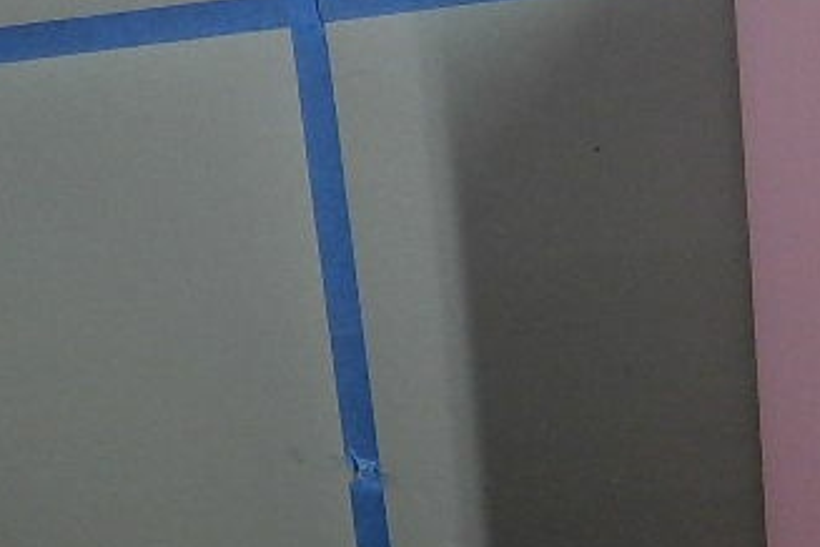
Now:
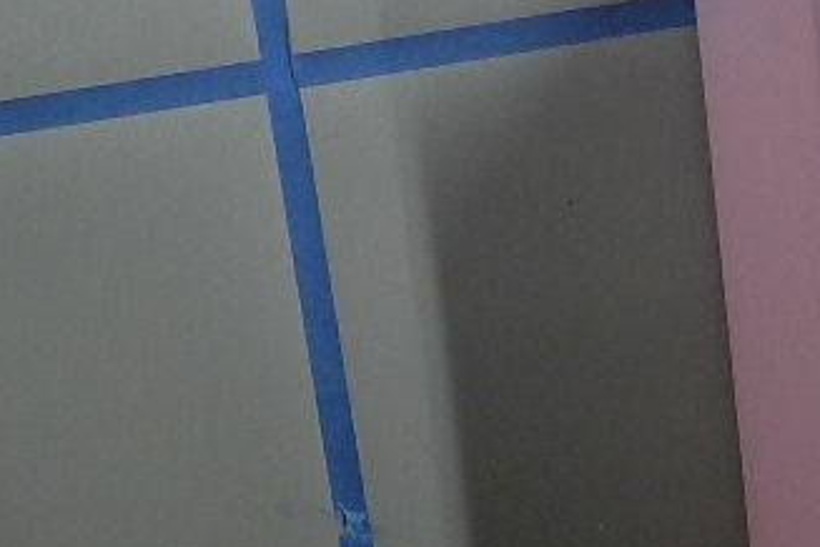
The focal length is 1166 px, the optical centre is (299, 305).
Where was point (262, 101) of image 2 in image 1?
[285, 34]
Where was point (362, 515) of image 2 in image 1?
[373, 462]
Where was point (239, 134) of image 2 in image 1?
[261, 67]
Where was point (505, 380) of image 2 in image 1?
[523, 329]
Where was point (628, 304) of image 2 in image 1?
[651, 256]
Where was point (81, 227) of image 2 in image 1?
[95, 158]
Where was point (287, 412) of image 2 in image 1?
[300, 356]
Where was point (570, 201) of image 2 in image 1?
[597, 149]
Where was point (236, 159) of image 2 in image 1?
[257, 93]
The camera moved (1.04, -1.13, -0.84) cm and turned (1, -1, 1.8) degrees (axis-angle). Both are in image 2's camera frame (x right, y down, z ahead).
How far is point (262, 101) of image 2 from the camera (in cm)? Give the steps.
Match in image 1: (285, 34)
Lens distortion: small
With the camera's turn undone = (285, 34) rotated by (-1, 1, -1.8) degrees = (297, 56)
Shift in y = 56 - 101 = -45 px
Pixels from centre = 56 - 305 = -249 px
Depth = (focal length · move down - pixels from centre · move ahead) / shift = (1166 · (-1.13) - (-249) · (-0.84)) / (-45) = (-1317.58 - 209.16) / (-45) = -1526.74 / (-45) = 33.9 cm
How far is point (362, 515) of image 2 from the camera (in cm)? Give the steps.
Match in image 1: (373, 462)
Lens distortion: small
With the camera's turn undone = (373, 462) rotated by (-1, 1, -1.8) degrees = (399, 480)
Shift in x = 399 - 362 = 37 px
Pixels from centre = 399 - 299 = 100 px
Depth = (focal length · move right - pixels from centre · move ahead) / shift = (1166 · 1.04 - 100 · (-0.84)) / 37 = (1212.64 - (-84)) / 37 = 1296.64 / 37 = 35.0 cm
